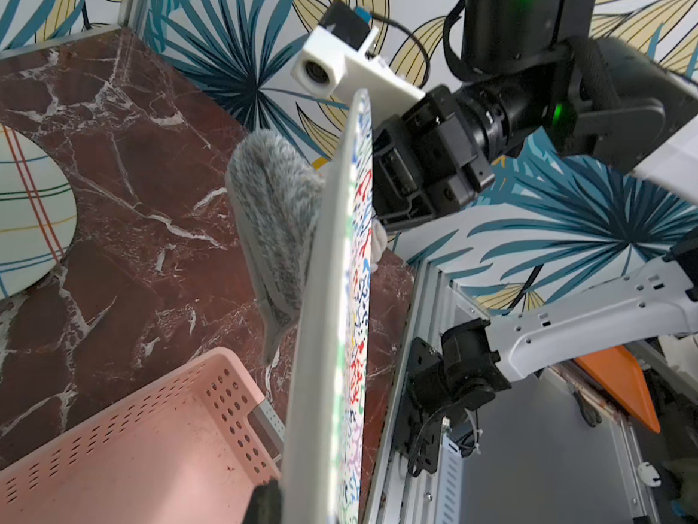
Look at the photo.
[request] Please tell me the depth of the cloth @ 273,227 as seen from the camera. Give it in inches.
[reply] Looks like 10.0 in.
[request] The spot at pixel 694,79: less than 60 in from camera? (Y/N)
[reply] Y
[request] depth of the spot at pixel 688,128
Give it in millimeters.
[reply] Roughly 310 mm.
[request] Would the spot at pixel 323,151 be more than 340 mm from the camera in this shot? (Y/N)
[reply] Y
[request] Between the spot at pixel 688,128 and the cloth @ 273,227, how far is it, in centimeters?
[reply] roughly 28.4 cm
